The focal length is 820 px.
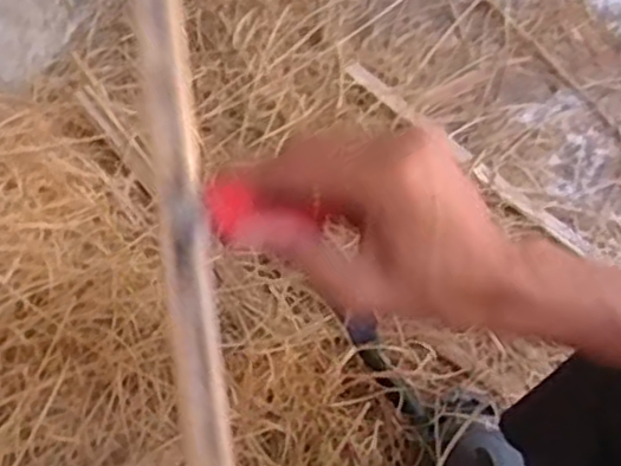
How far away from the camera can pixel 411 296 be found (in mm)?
376

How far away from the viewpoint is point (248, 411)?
2.808 ft

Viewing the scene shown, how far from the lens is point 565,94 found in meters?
1.205

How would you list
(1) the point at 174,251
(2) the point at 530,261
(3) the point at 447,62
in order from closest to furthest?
(1) the point at 174,251, (2) the point at 530,261, (3) the point at 447,62

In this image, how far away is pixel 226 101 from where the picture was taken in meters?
1.169

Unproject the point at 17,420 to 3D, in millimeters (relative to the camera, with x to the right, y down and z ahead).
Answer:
(-306, 196, 834)

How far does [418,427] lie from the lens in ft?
3.013

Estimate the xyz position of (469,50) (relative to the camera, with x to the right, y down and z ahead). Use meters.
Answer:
(0.230, -0.264, 1.237)

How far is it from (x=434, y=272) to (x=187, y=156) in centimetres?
12.2

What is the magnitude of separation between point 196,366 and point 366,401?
584mm

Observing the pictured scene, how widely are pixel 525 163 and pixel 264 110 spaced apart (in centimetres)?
36.5

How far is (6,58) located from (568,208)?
2.530ft

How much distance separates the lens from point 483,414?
89.1cm

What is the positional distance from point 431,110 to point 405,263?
83.9cm

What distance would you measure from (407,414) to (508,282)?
0.556 m

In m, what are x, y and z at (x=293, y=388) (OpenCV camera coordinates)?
(-0.018, 0.165, 0.858)

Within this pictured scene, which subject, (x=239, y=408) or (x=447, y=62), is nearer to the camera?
(x=239, y=408)

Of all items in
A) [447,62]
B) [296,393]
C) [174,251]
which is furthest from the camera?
[447,62]

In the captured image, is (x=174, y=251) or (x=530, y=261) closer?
(x=174, y=251)

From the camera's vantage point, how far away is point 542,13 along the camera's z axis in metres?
1.274

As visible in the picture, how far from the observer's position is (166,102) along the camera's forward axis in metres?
0.368

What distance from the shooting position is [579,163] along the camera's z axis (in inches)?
45.65
